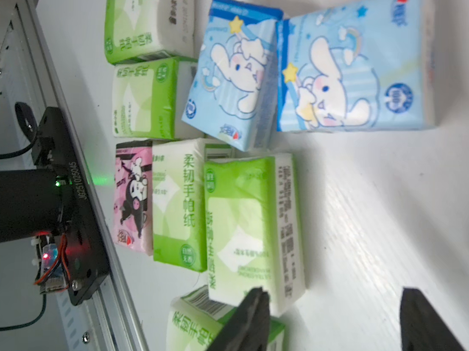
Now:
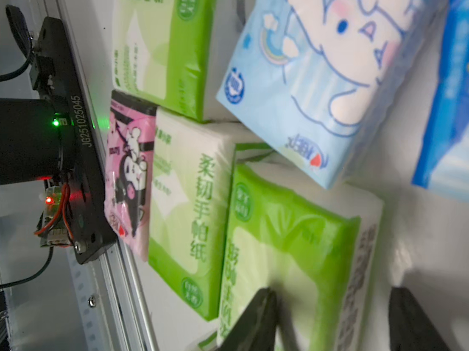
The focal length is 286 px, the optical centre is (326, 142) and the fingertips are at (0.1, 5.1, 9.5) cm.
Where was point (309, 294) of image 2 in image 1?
[255, 209]
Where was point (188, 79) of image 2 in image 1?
[164, 114]
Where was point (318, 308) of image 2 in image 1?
[261, 212]
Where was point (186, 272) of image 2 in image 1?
[182, 240]
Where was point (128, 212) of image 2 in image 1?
[134, 220]
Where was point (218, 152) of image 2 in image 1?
[194, 149]
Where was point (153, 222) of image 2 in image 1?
[155, 221]
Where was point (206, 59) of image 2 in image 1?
[175, 101]
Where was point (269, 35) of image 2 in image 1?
[205, 77]
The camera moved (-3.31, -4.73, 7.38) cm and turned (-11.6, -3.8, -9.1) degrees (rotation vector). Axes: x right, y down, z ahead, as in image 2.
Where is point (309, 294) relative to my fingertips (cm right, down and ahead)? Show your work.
Same point in image 1: (255, 209)
Lens distortion: small
Corrected for the turn = (255, 209) rotated by (11.6, 3.8, 9.1) degrees = (271, 140)
Disparity in y = 140 - 294 = -154 px
Pixels from centre = 140 - 142 = -2 px
Depth = (focal length * move down - pixels from centre * move ahead) / disparity = (286 * (-4.73) - (-2) * 7.38) / (-154) = (-1352.78 - (-14.76)) / (-154) = -1338.02 / (-154) = 8.7 cm
Right of the camera ~ -0.5 cm
Down from the camera ~ 4.3 cm
From the fingertips = (right, down, depth) - fingertips = (-0.5, 4.3, 8.7) - (0.1, 5.1, 9.5) = (-0.6, -0.8, -0.8) cm
Between the fingers? maybe
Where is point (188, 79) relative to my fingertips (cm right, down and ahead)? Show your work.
Same point in image 1: (164, 114)
Lens distortion: small
Corrected for the turn = (164, 114) rotated by (11.6, 3.8, 9.1) degrees = (192, 31)
Disparity in y = 31 - 79 = -48 px
Pixels from centre = 31 - 142 = -111 px
Depth = (focal length * move down - pixels from centre * move ahead) / disparity = (286 * (-4.73) - (-111) * 7.38) / (-48) = (-1352.78 - (-819.18)) / (-48) = -533.6 / (-48) = 11.1 cm
Right of the camera ~ -5.4 cm
Down from the camera ~ -2.3 cm
From the fingertips = (right, down, depth) - fingertips = (-5.4, -2.3, 11.1) - (0.1, 5.1, 9.5) = (-5.5, -7.4, 1.6) cm
Between the fingers? no
